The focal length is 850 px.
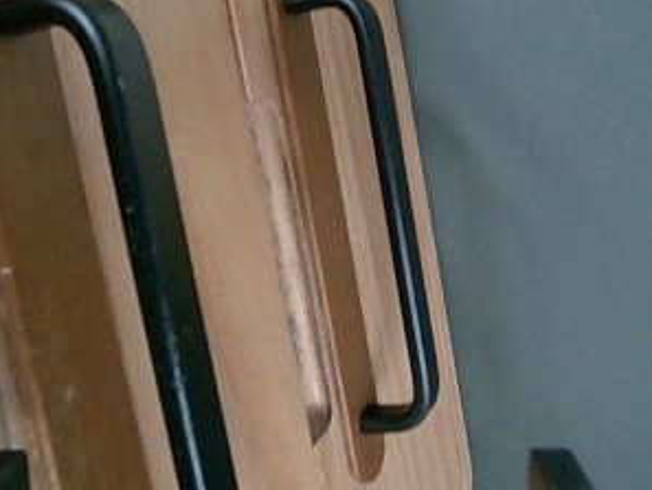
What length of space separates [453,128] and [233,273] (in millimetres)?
201

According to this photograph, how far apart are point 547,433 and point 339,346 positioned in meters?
0.182

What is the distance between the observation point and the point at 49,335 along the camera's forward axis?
0.183 meters

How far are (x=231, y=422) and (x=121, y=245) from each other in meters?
0.075

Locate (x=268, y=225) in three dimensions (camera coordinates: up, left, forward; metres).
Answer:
(0.007, 0.019, 0.286)

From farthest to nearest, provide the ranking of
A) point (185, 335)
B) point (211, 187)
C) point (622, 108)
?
point (622, 108)
point (211, 187)
point (185, 335)

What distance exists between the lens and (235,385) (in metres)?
0.259

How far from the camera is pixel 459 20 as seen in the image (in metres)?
0.411

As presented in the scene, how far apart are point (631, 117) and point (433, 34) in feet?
0.340

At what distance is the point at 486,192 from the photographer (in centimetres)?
42.9

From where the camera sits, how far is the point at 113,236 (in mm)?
203

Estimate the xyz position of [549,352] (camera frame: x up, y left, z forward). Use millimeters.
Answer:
(-54, -114, 438)

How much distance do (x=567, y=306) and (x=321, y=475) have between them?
0.182 metres

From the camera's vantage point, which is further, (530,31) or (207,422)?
(530,31)

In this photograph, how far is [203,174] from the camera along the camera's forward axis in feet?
0.824

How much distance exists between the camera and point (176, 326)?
0.571 feet

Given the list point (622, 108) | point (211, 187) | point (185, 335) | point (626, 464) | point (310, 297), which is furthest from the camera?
point (626, 464)

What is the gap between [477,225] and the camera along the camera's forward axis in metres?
0.436

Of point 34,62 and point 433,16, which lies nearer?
point 34,62

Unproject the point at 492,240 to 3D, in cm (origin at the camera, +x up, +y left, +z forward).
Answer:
(0.3, -8.5, 43.5)

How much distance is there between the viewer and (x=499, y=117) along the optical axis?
0.416 metres

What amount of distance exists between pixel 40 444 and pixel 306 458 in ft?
0.422

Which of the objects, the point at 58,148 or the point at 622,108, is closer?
the point at 58,148
